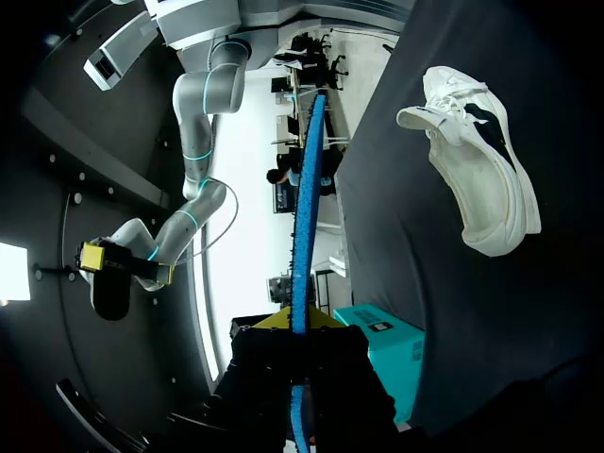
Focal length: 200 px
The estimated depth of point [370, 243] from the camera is 0.67 meters.
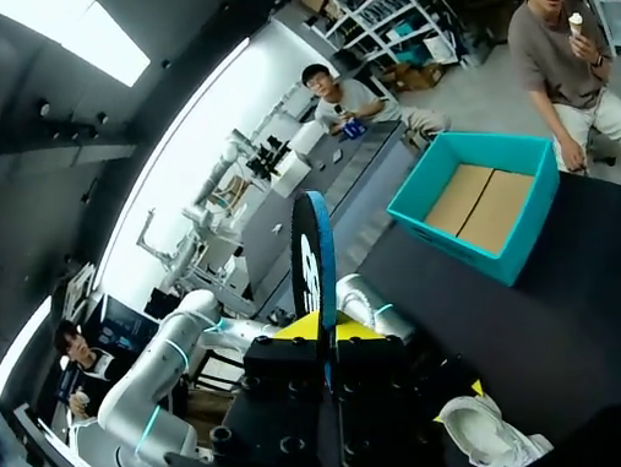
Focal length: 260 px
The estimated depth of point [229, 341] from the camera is 0.62 meters.
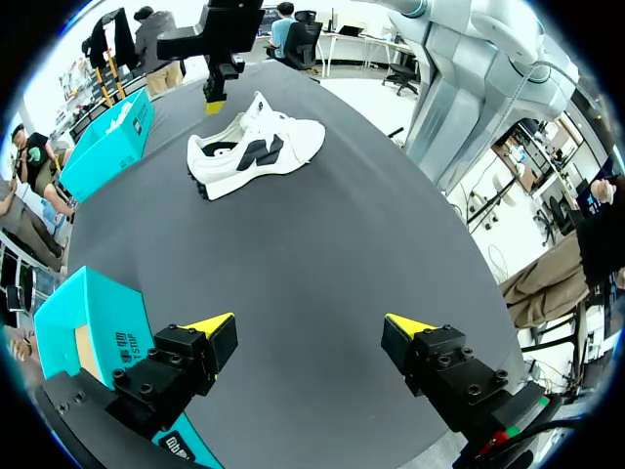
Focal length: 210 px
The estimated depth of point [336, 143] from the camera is 0.45 meters.
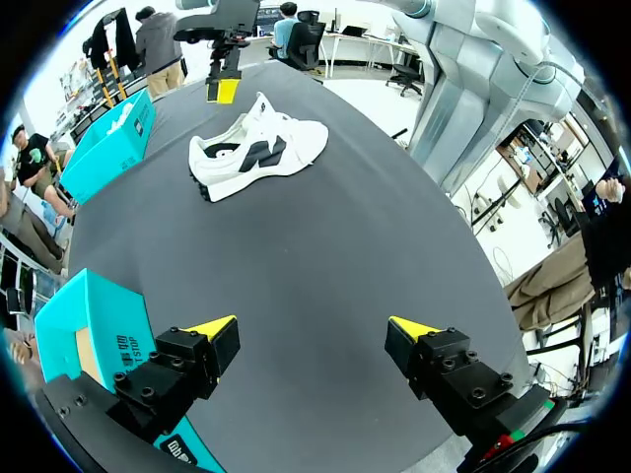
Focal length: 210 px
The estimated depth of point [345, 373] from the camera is 0.25 meters.
